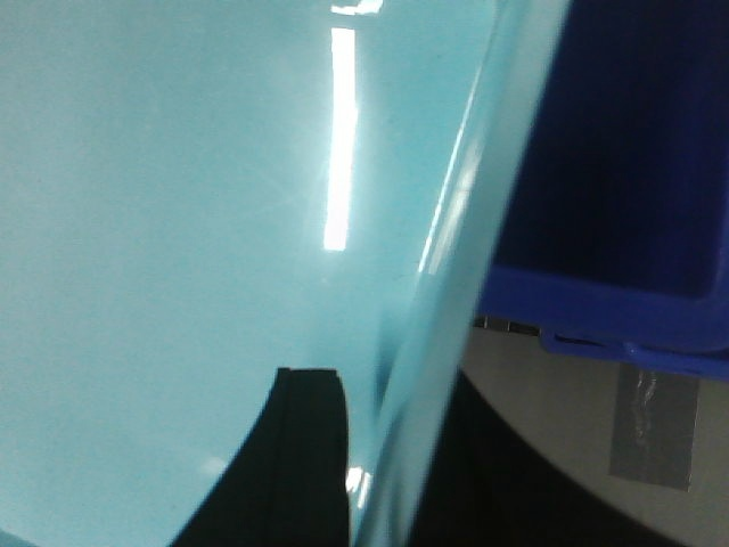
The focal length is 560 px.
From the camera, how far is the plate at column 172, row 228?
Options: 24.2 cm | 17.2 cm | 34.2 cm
17.2 cm
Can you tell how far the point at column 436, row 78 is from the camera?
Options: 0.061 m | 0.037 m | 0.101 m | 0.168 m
0.168 m
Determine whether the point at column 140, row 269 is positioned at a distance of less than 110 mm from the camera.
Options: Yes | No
No
